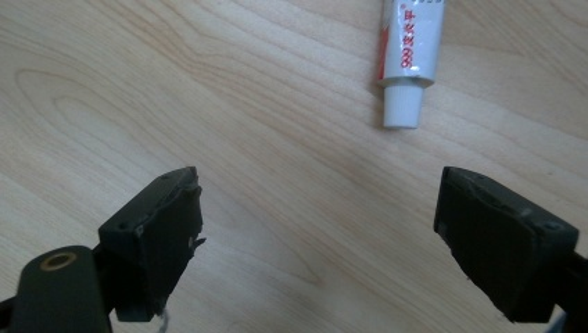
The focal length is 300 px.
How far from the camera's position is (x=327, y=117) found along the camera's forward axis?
0.14 metres

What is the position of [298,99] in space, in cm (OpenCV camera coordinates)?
(0.2, -3.0, 13.5)

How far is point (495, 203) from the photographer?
0.07 metres

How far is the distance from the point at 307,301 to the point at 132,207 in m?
0.10

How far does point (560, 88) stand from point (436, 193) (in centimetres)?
6.9

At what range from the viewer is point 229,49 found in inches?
5.27

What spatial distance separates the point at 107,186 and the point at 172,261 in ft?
0.30

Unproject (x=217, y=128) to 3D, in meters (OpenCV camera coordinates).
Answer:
(-0.035, -0.017, 0.138)

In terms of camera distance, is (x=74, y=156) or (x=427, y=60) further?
(x=74, y=156)

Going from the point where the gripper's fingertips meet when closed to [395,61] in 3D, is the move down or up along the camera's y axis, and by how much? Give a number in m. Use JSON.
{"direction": "up", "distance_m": 0.045}

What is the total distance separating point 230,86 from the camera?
136mm

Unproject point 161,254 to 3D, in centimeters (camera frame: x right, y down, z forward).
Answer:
(-3.1, 2.1, 7.1)

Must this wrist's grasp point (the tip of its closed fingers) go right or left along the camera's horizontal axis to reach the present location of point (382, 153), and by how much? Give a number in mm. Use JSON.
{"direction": "right", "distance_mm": 31}

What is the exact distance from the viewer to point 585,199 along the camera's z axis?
0.437ft

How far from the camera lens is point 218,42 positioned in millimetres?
134

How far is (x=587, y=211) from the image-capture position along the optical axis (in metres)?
0.13

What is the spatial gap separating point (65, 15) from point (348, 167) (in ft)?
0.48

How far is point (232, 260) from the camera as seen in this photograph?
0.476 feet

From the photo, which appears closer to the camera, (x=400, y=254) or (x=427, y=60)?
(x=427, y=60)

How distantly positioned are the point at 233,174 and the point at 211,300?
64mm

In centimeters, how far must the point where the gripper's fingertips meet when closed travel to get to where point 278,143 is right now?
3.4

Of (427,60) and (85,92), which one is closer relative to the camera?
(427,60)

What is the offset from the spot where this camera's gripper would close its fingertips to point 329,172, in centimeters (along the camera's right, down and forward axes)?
(0.8, -0.4, 2.5)

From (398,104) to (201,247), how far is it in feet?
0.36

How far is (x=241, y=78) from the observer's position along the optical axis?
0.443 ft
